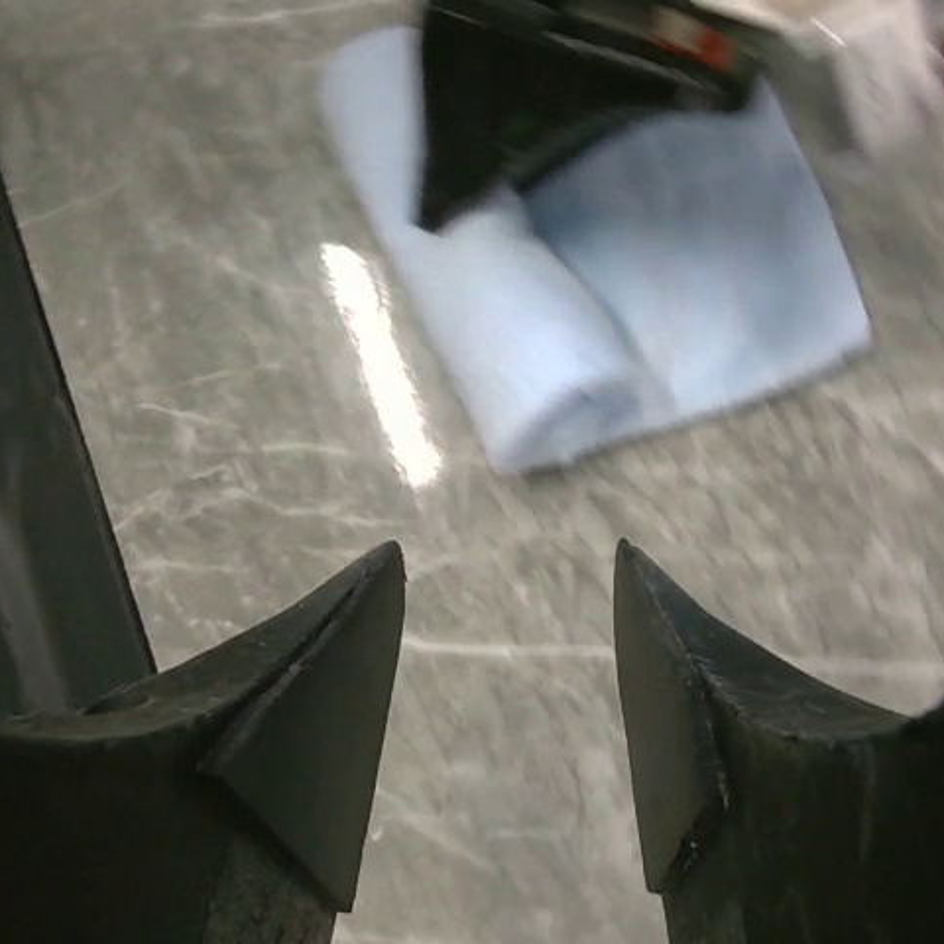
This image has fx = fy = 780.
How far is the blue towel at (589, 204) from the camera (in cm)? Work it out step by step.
Actual size ≈ 17.0 cm
Edges: (410, 292), (781, 111)
Size in the image = sqrt((781 - 410)^2 + (292 - 111)^2) = 413 px
Depth = focal length * actual size / size in the image = 780 * 17.0 / 413 = 32.1 cm
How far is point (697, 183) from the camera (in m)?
0.32
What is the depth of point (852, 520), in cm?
30.5
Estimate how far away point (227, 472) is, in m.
0.34
